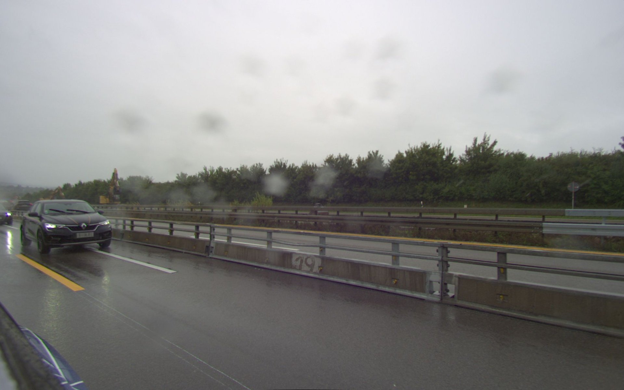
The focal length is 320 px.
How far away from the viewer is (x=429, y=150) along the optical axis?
127 ft

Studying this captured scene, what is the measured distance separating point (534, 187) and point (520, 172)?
226cm

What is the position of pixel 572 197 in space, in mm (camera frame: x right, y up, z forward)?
(23625, -268, 28900)

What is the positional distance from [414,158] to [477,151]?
7116 millimetres

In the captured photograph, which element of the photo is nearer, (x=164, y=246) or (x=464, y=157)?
(x=164, y=246)

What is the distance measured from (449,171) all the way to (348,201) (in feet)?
44.9

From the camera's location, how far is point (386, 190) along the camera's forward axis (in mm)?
42264

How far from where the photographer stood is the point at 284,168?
178ft

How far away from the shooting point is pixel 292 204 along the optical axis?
51998mm

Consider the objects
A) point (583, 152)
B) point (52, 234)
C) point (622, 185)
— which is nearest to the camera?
point (52, 234)

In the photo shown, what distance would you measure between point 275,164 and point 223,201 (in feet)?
48.2

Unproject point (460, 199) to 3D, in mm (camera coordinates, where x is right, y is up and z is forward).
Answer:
(16869, -578, 35805)

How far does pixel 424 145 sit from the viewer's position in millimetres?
37532

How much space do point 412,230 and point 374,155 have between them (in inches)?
1243

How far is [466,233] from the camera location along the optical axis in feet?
38.3

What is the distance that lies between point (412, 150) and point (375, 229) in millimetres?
28249

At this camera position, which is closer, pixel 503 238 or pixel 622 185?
pixel 503 238

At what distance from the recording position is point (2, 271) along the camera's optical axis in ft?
24.1

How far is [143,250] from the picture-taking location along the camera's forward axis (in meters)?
11.1

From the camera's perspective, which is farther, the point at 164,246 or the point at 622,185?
the point at 622,185

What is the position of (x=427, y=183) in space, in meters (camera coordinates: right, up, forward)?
(14.36, 1.24, 38.63)

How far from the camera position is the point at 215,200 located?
64.9m

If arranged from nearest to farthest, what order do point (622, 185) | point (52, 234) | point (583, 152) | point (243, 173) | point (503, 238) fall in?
point (52, 234)
point (503, 238)
point (622, 185)
point (583, 152)
point (243, 173)
